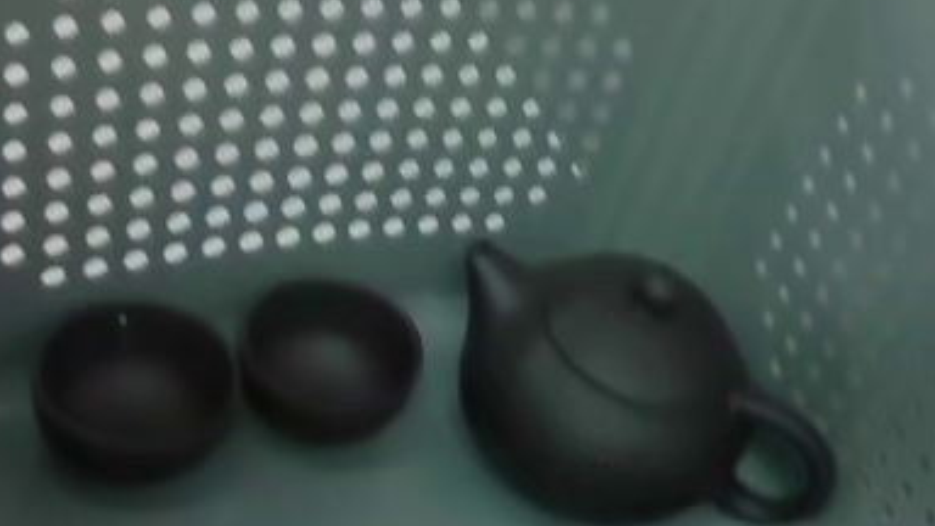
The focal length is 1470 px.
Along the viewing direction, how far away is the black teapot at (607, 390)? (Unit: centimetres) 37.8 centimetres.
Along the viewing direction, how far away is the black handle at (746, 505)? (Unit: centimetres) 41.3 centimetres.
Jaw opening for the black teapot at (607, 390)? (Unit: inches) 3.4 inches.
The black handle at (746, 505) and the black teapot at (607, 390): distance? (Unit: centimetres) 6.3 centimetres.
